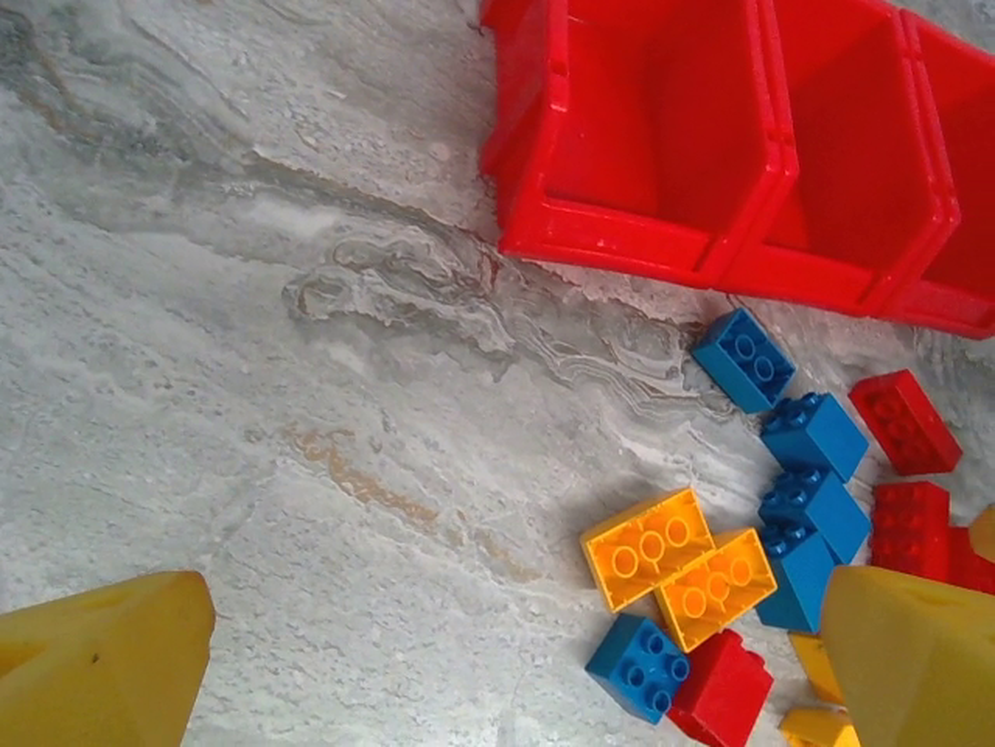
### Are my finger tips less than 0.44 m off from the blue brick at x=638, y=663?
Yes

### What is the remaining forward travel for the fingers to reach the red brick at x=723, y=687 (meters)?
Roughly 0.109 m

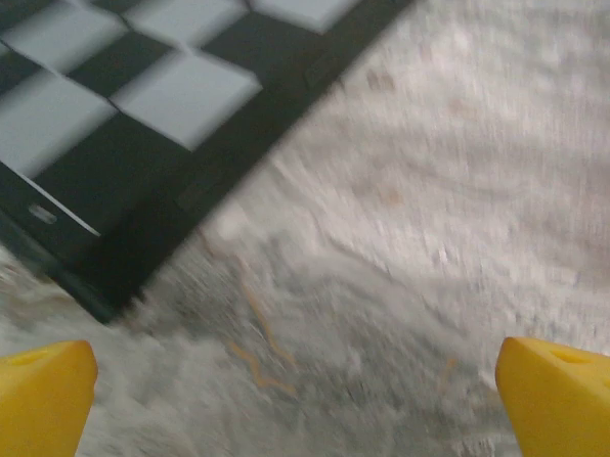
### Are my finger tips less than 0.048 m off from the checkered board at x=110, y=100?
No

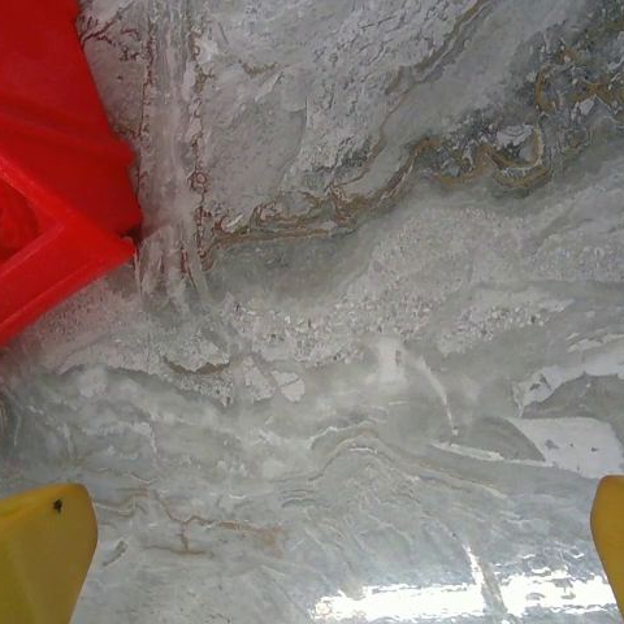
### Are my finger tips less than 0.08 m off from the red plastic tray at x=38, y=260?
No

